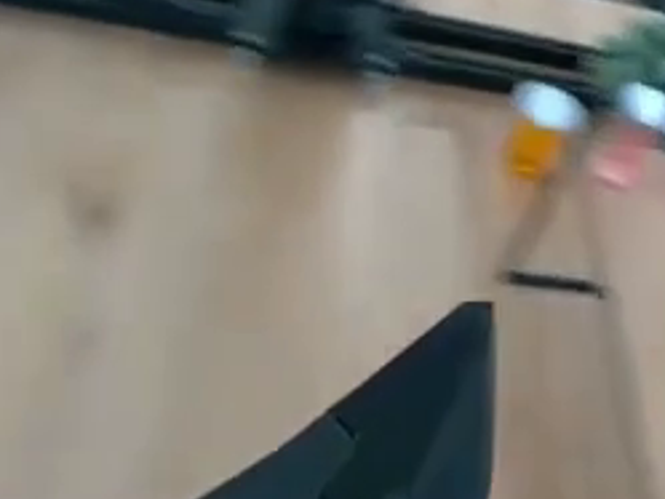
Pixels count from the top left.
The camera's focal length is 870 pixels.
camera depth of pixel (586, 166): 51 cm
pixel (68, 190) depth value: 62 cm
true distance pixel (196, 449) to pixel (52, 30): 37 cm
